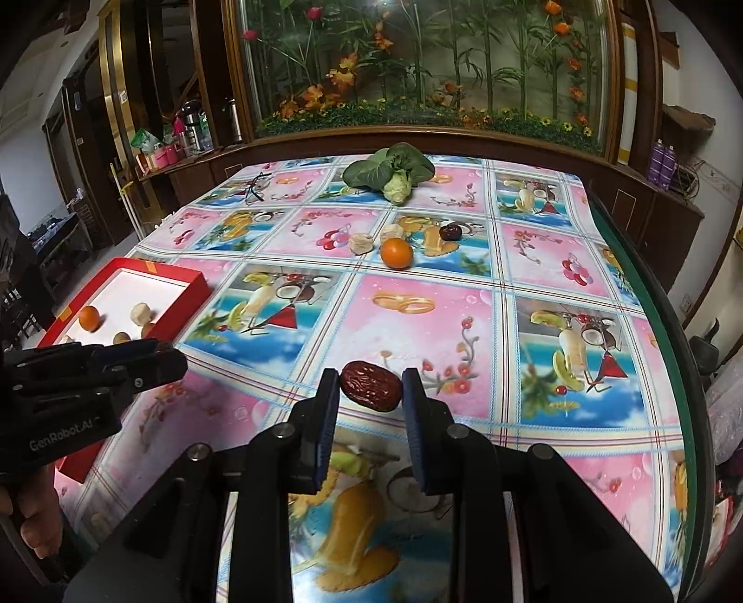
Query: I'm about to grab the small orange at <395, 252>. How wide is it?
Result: Somewhere near 3.0 cm.
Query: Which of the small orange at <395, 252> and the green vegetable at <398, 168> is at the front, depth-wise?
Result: The small orange is the nearer one.
